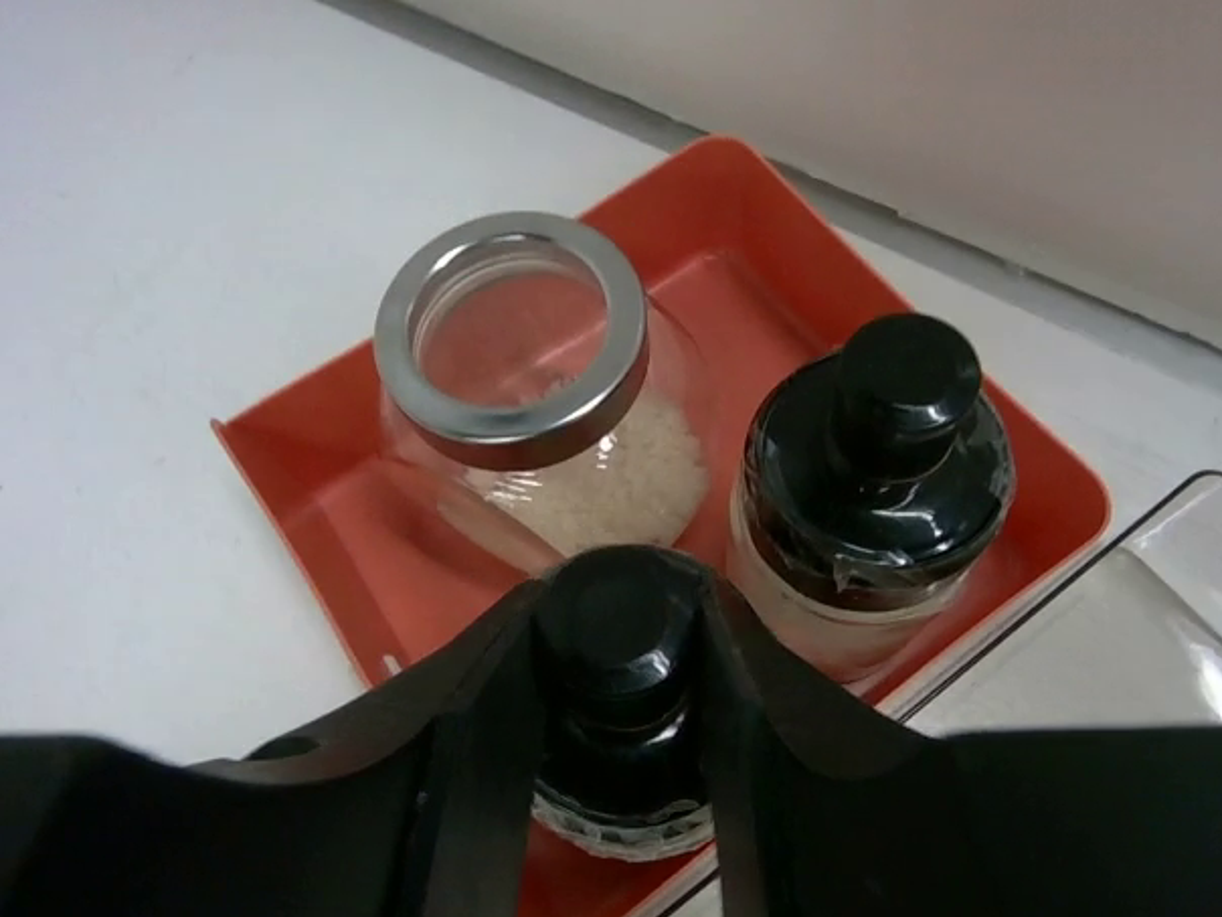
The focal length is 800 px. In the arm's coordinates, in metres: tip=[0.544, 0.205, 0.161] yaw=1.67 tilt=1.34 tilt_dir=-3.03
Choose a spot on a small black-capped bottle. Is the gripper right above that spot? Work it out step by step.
Small black-capped bottle: pixel (624, 699)
Where the gripper would land: (623, 595)
Error right in the picture ≈ 0.003 m
Error up in the picture ≈ -0.024 m
Picture right, in the arm's axes = (cos(yaw), sin(yaw)) = (cos(1.67), sin(1.67)) = (-0.099, 0.995)
Picture up, in the arm's axes = (-sin(yaw), cos(yaw)) = (-0.995, -0.099)
Move = error right · picture right + error up · picture up = 0.003 · (-0.099, 0.995) + (-0.024) · (-0.995, -0.099) = (0.024, 0.005) m
Goal = tip + move = (0.544, 0.205) + (0.024, 0.005) = (0.568, 0.210) m
Length of the move = √(0.024² + 0.005²) = 0.025 m
Lined up (within 0.02 m)? 0.025 ≥ 0.02, so no
